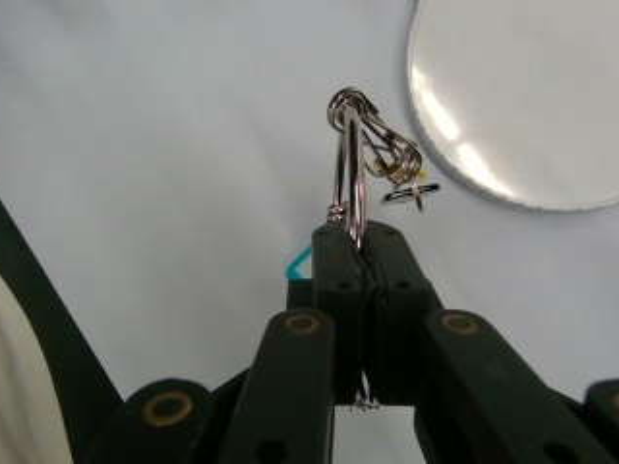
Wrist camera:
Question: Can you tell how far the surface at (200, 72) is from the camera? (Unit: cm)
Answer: 27.7 centimetres

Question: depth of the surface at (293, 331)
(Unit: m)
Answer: 0.070 metres

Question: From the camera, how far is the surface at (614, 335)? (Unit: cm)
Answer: 23.3 centimetres

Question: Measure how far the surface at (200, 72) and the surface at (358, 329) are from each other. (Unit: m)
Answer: 0.247 metres

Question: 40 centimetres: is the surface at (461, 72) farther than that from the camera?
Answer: Nope

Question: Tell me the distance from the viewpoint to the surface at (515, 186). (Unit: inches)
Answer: 9.1 inches

